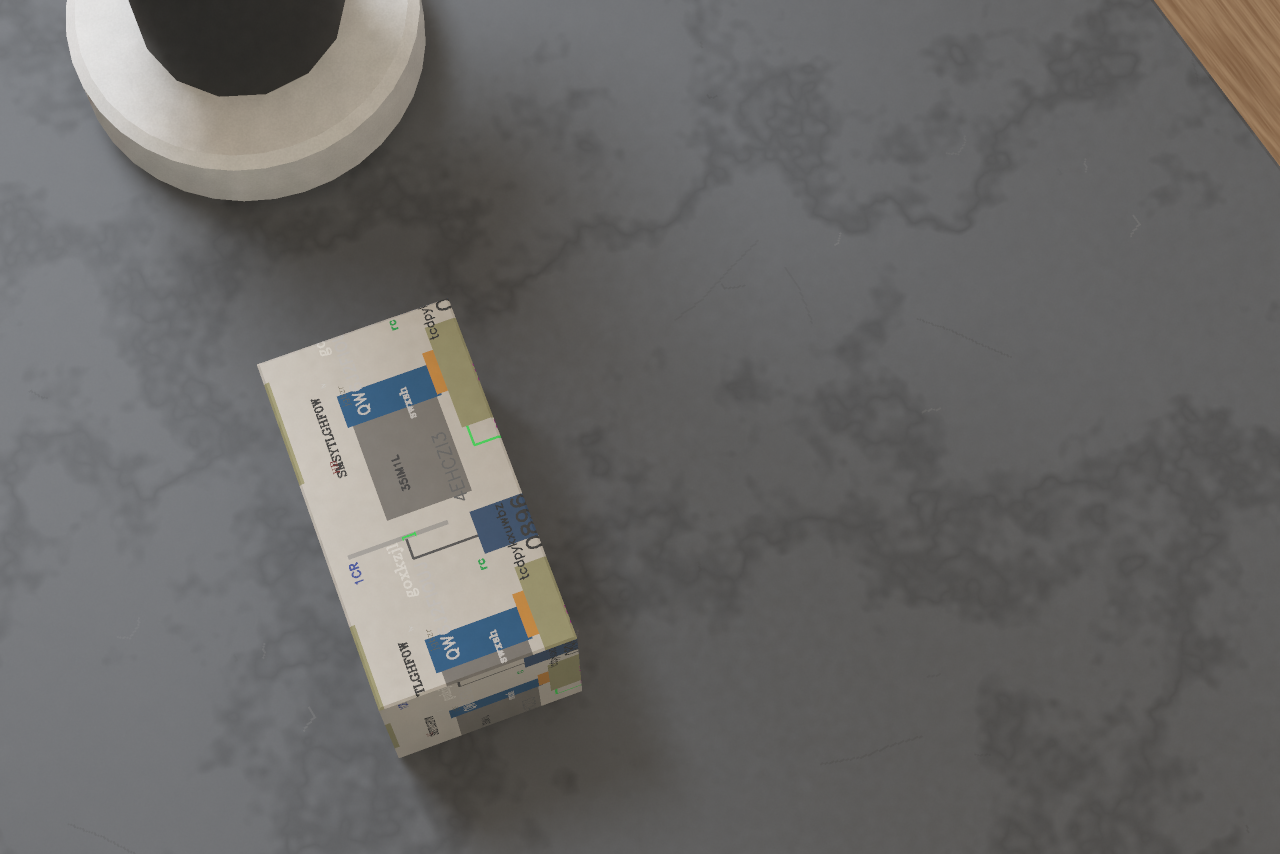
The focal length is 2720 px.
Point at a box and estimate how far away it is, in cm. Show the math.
Location: (423, 527)
Opposite edges: (356, 330), (495, 722)
Size in pixels = sqrt((495 - 356)^2 + (722 - 330)^2) = 416 px
Physical size: about 13.9 cm
Distance = focal length * physical size / size in pixels = 2720 * 13.9 / 416 = 90.9 cm
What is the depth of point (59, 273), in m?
0.973
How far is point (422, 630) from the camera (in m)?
0.855
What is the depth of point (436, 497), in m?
0.869
